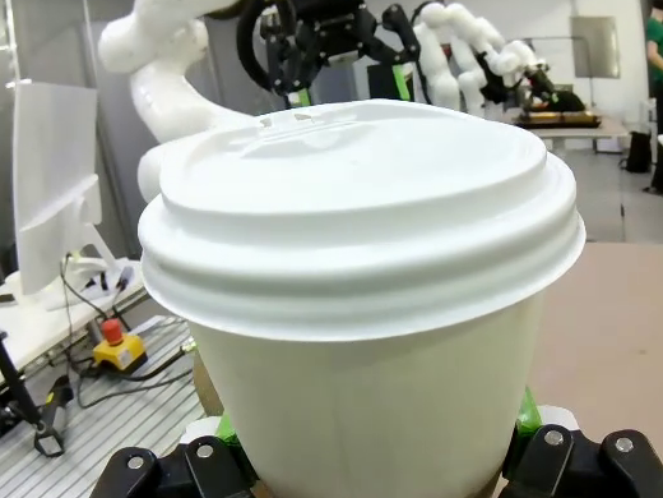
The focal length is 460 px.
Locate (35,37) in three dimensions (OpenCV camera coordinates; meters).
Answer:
(-1.879, -1.324, 2.285)

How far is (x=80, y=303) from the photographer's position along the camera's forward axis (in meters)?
0.91

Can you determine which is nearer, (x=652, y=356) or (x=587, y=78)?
(x=652, y=356)

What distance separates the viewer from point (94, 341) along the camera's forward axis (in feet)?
2.82

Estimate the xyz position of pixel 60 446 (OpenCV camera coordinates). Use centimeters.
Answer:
(-43.9, 31.3, 61.1)

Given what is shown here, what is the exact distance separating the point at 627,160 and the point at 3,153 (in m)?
5.36

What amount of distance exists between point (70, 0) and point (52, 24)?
0.25 m

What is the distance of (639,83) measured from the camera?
178.24 inches

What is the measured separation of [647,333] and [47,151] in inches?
39.93

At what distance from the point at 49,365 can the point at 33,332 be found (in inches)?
3.34

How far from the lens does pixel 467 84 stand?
2414mm

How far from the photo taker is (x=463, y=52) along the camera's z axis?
7.715 feet

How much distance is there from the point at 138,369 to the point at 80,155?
0.56 meters

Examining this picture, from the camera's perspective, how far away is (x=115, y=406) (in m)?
0.73

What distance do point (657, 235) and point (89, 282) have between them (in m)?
3.02

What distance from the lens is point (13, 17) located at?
2.08 m

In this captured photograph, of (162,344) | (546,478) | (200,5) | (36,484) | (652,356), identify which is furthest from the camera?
(162,344)

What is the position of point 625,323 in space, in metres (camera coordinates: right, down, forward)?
(0.343, 0.087, 0.463)

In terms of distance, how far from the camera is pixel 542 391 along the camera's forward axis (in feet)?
1.31

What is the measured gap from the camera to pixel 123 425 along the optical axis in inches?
26.55

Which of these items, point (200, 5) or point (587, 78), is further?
point (587, 78)

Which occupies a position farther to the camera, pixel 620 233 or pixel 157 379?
pixel 620 233

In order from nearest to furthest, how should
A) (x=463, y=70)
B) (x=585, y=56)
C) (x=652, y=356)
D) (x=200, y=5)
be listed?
(x=652, y=356), (x=200, y=5), (x=463, y=70), (x=585, y=56)
